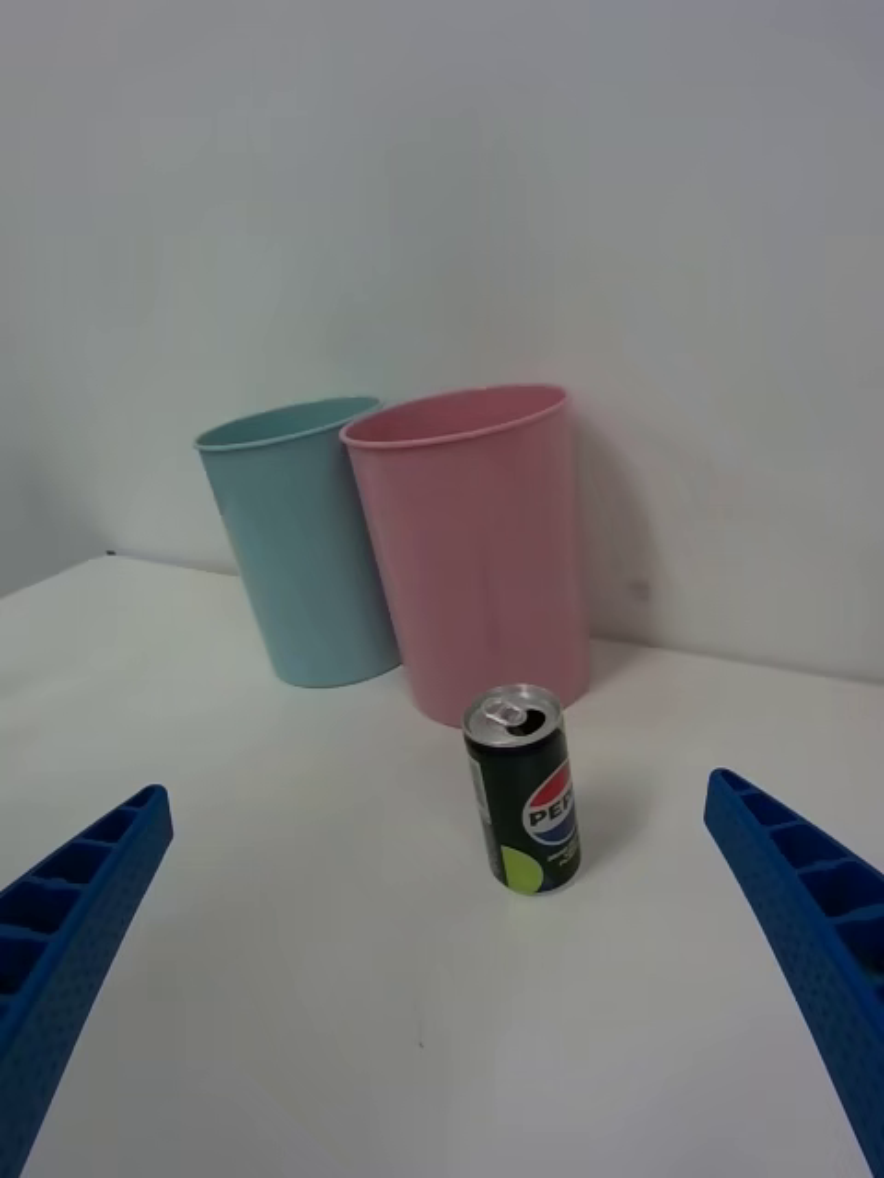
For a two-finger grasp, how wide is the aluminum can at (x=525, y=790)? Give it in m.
0.051 m
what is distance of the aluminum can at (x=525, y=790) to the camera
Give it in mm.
361 mm
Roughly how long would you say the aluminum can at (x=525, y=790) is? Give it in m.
0.114 m
